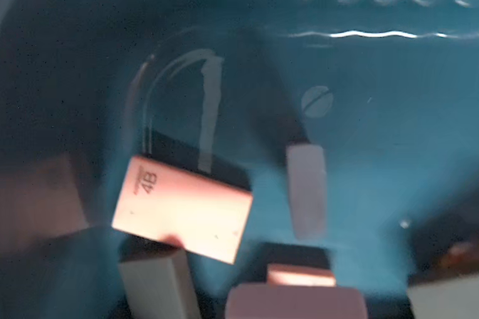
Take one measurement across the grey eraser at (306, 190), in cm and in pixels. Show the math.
True span ≈ 2.5 cm
Opposite edges: (304, 143), (310, 239)
Span in the image = √((310 - 304)² + (239 - 143)²) = 96 px
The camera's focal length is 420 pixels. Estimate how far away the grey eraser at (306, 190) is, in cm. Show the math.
Depth = focal length · true span / span in the image = 420 · 2.5 / 96 = 10.9 cm
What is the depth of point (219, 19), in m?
0.147
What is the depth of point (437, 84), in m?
0.159
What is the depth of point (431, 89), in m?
0.159
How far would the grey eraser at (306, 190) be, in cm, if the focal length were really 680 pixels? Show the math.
Depth = focal length · true span / span in the image = 680 · 2.5 / 96 = 17.7 cm
